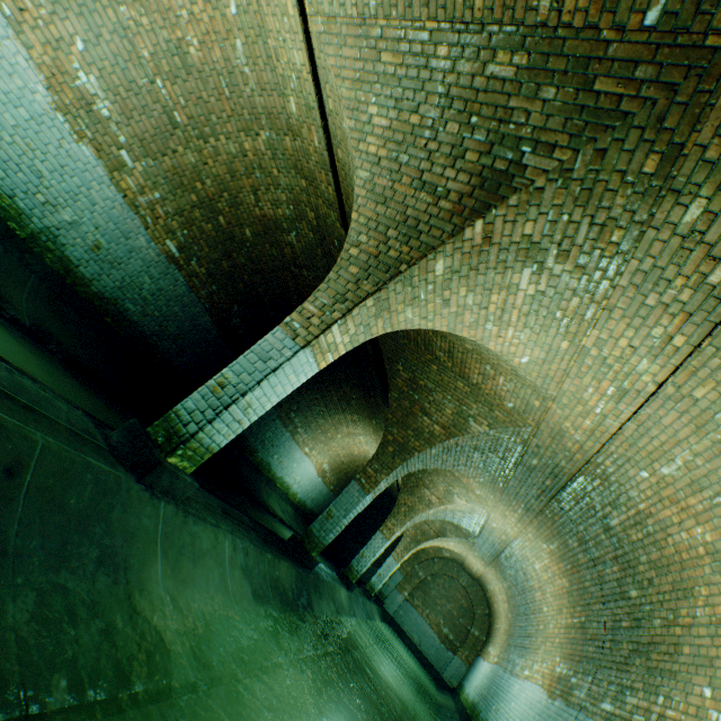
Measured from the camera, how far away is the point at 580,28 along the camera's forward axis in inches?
101

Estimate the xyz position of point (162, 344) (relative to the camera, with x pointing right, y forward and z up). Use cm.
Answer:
(-442, 805, 36)

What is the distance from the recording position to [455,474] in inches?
419

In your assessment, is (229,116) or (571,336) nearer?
(571,336)

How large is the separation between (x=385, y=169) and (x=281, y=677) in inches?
222

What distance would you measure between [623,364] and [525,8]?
3378 millimetres

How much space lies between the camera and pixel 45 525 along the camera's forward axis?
2.00m

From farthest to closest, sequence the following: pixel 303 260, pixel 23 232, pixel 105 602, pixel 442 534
1. pixel 442 534
2. pixel 303 260
3. pixel 23 232
4. pixel 105 602

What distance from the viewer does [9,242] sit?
537cm

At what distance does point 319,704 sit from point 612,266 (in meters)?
5.71

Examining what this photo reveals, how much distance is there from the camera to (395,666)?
11484mm

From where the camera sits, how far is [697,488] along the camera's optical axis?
155 inches

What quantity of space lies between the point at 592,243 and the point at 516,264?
0.68 m

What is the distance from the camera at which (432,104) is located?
356 centimetres

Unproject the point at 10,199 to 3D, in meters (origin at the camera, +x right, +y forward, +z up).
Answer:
(-5.07, 5.22, 2.33)

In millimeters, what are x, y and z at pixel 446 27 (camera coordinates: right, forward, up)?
(764, 3195, 2951)

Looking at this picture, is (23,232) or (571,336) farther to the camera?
(23,232)

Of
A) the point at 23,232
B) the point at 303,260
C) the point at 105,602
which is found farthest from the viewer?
the point at 303,260

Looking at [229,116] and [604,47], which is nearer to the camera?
[604,47]

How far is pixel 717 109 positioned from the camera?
2266 mm

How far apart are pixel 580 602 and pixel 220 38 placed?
11418mm

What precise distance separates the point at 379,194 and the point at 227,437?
312 cm

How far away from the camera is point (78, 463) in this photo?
2355 mm
